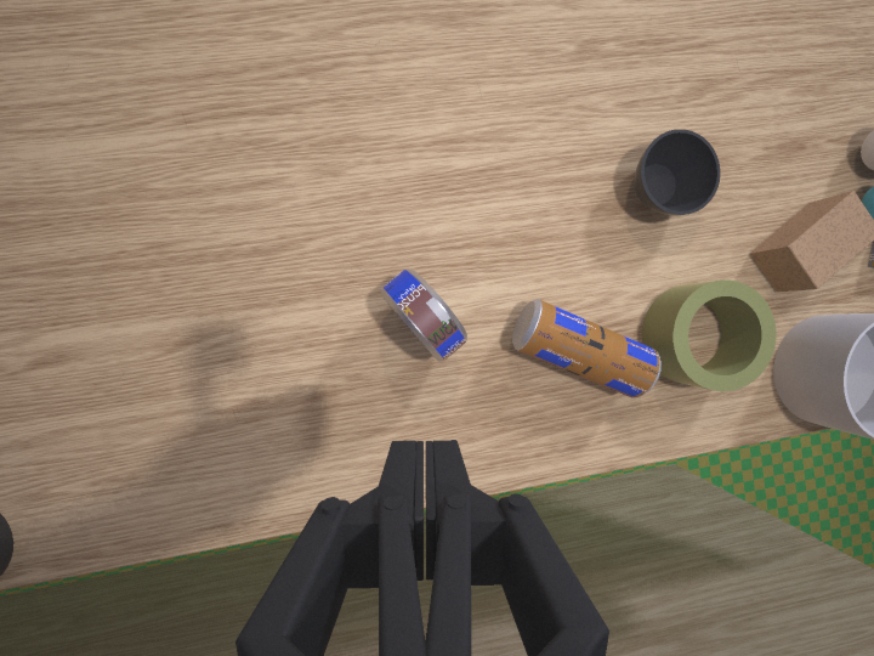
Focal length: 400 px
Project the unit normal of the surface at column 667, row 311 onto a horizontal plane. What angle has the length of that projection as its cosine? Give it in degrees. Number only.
0
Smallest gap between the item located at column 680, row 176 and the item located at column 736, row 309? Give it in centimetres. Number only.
6.8
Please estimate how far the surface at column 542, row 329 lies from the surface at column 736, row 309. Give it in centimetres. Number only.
21.2
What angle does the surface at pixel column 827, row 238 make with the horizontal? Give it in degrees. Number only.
0
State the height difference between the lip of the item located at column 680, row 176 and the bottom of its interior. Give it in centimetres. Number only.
3.6
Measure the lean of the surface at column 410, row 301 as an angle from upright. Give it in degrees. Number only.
67
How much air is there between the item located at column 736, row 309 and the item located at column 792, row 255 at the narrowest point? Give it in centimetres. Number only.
5.5
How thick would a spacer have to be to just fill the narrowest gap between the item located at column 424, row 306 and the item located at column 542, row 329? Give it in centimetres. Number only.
5.1
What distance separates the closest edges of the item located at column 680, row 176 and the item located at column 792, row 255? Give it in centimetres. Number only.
8.9
